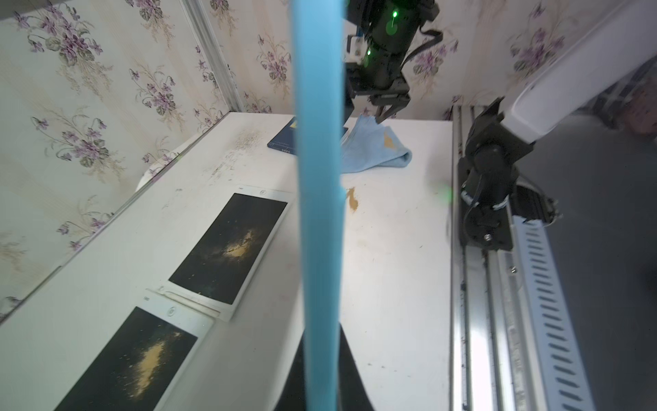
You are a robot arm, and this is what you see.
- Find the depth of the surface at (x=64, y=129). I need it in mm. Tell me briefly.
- Measured from the camera, the surface at (x=64, y=129) is 488 millimetres away.
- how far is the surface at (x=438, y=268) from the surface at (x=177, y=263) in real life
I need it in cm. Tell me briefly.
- The real-world distance between the surface at (x=177, y=263) and the surface at (x=438, y=268) is approximately 45.5 centimetres.
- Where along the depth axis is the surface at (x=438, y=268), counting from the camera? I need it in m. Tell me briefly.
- The camera sees the surface at (x=438, y=268) at a depth of 0.352 metres.
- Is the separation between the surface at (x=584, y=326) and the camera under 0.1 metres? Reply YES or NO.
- NO
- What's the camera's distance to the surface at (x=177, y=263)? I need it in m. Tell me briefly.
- The surface at (x=177, y=263) lies at roughly 0.429 metres from the camera.
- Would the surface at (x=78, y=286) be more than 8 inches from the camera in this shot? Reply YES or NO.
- YES
